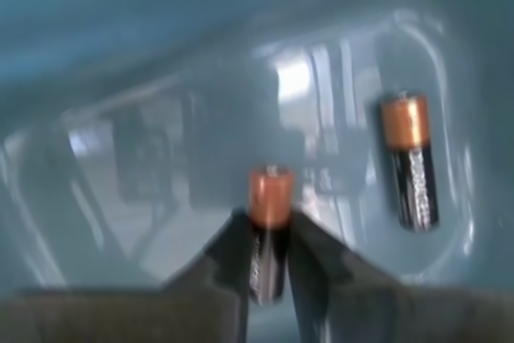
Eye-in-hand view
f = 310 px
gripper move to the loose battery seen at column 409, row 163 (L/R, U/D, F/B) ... 0.050 m to the right, 0.022 m up, 0.005 m forward.
